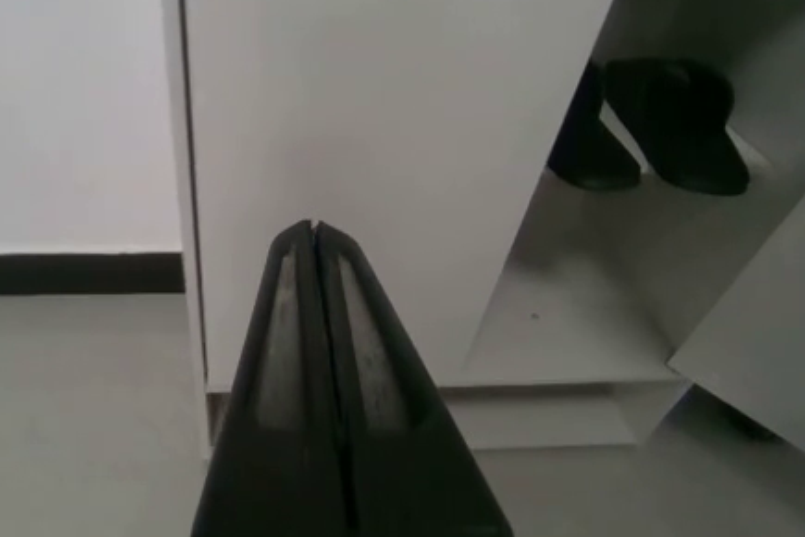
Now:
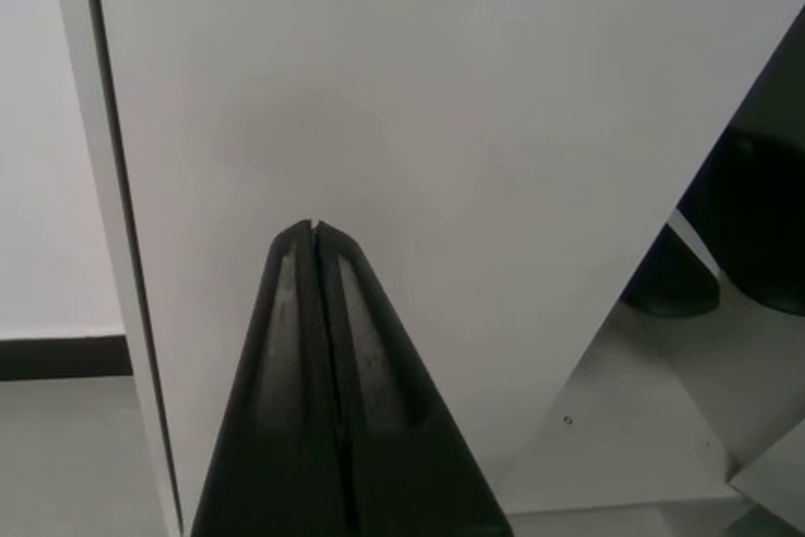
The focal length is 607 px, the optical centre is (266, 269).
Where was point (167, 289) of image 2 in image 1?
[215, 112]
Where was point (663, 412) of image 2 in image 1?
[617, 310]
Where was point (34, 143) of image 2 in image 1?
[90, 69]
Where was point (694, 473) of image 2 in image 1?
[635, 354]
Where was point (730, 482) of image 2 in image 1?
[667, 364]
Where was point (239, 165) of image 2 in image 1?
[269, 10]
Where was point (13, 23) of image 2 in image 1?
out of view
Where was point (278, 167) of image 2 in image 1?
[295, 14]
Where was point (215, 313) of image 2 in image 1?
[247, 137]
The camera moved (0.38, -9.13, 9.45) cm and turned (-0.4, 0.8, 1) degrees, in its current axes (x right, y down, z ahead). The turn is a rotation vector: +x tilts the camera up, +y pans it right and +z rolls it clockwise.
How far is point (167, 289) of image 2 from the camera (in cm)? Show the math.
In image 1: (215, 112)
Lens distortion: small
Without the rotation = (215, 112) rotated by (0.4, -0.8, -1) degrees = (204, 108)
Parallax in y = 108 − 289 = -181 px
Pixels from centre = 108 − 269 = -161 px
Depth = (focal length × move down − pixels from centre × move ahead) / parallax = (607 × (-9.13) − (-161) × 9.45) / (-181) = (-5541.91 − (-1521.45)) / (-181) = -4020.46 / (-181) = 22.2 cm
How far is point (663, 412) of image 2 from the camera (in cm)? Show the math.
In image 1: (617, 310)
Lens distortion: small
Without the rotation = (617, 310) rotated by (0.4, -0.8, -1) degrees = (606, 299)
Parallax in y = 299 − 412 = -113 px
Pixels from centre = 299 − 269 = 30 px
Depth = (focal length × move down − pixels from centre × move ahead) / parallax = (607 × (-9.13) − 30 × 9.45) / (-113) = (-5541.91 − 283.5) / (-113) = -5825.41 / (-113) = 51.6 cm
